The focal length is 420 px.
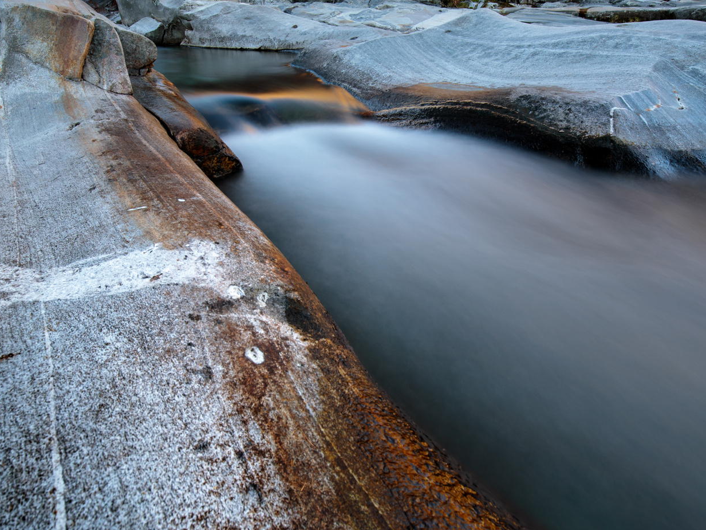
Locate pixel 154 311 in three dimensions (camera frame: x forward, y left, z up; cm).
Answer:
(136, 63, -15)

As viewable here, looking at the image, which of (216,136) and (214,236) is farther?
(216,136)

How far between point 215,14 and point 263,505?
446 inches

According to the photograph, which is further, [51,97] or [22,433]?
[51,97]

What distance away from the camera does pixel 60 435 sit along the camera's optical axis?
3.30 ft

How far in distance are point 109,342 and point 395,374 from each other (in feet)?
3.71

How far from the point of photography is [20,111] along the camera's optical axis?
2.79 metres

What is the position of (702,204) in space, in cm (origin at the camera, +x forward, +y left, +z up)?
(319, -277, 48)

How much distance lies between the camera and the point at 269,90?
19.9ft

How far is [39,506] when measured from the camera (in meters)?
0.87

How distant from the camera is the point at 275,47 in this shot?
352 inches

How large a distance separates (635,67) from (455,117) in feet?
5.77

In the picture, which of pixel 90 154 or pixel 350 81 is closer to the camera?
pixel 90 154

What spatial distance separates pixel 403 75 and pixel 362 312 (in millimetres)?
4341

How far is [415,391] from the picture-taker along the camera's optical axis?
1.78m

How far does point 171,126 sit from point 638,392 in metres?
3.52

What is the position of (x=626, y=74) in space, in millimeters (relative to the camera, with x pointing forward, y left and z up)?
(3914, -2632, 1815)

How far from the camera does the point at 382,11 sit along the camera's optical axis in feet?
30.0

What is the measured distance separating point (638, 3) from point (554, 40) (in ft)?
19.8

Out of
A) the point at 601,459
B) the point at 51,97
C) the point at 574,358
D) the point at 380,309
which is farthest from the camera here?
the point at 51,97

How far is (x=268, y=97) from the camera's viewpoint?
573cm

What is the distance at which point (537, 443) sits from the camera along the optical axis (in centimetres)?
156

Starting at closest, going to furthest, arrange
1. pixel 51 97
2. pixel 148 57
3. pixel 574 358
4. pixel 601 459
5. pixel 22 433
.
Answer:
pixel 22 433, pixel 601 459, pixel 574 358, pixel 51 97, pixel 148 57
